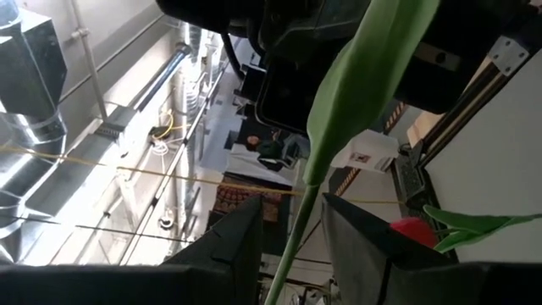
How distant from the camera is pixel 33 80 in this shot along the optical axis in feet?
6.509

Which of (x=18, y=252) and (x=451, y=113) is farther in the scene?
(x=18, y=252)

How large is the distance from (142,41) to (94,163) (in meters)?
2.411

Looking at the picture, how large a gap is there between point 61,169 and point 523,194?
351.7 cm

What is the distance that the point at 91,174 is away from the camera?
2.933 meters

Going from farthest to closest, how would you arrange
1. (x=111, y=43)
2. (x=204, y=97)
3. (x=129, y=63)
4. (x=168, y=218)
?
(x=204, y=97), (x=168, y=218), (x=129, y=63), (x=111, y=43)

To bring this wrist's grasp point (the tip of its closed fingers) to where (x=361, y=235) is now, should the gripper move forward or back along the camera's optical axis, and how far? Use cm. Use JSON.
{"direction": "back", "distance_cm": 3.3}

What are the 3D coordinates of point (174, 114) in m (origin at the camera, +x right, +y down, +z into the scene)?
(-1.952, -0.805, 5.442)

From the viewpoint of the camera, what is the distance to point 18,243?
232.7cm

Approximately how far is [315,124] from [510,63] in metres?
0.635

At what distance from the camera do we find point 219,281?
0.046 m

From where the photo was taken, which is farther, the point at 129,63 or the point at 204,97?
the point at 204,97

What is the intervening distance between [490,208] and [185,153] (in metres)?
5.686

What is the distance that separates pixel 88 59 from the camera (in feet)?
10.876

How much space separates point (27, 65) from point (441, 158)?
2.537 m

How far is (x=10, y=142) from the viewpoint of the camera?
2280mm

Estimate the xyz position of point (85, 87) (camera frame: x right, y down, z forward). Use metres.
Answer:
(-2.332, -0.839, 3.369)

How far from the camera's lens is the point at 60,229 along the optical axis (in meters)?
2.727

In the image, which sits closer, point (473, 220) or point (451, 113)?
point (473, 220)

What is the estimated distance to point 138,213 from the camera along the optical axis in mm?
4654

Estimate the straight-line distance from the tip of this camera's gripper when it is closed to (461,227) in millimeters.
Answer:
239

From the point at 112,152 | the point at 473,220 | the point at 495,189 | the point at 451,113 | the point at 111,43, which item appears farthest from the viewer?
the point at 111,43

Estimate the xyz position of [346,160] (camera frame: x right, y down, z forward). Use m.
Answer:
(0.672, 0.048, 2.503)

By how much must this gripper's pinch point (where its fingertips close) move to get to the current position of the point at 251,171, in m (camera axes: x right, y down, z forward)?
(-0.484, 0.346, 6.063)

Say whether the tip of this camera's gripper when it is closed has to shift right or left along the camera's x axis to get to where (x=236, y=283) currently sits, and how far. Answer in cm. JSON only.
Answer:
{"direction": "left", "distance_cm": 1.8}

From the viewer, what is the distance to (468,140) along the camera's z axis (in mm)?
590

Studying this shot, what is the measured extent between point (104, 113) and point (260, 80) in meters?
4.033
